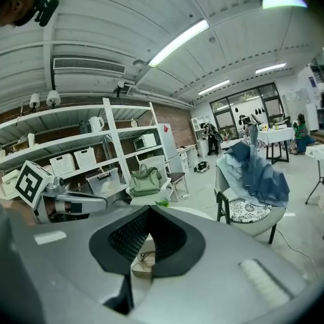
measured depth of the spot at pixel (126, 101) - 213.3 centimetres.
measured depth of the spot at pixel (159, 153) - 205.1 centimetres.
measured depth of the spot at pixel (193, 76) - 233.1 centimetres.
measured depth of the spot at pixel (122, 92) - 191.3 centimetres.
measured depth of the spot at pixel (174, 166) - 228.0 centimetres.
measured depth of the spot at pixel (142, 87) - 235.2 centimetres.
